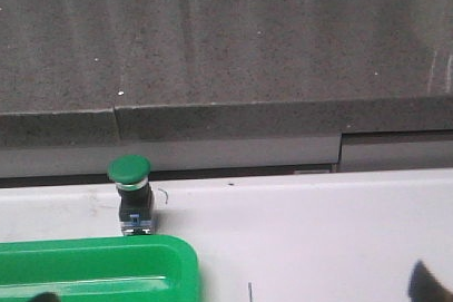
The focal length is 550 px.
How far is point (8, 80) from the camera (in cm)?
58.4
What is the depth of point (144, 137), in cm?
55.3
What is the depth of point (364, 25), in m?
0.667
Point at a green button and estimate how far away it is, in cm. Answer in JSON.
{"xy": [130, 168], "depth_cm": 48.7}
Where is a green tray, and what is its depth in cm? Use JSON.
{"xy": [130, 288], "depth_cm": 47.3}
